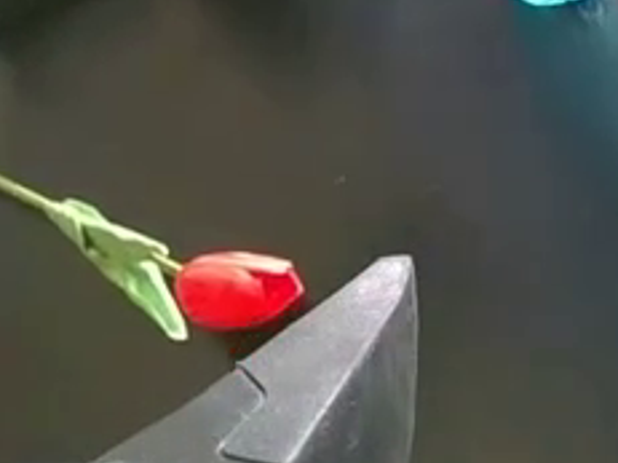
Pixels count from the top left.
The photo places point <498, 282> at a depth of 12.5 in.
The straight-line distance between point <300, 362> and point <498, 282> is 9.8 in.
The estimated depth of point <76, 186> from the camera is 17.4 in.
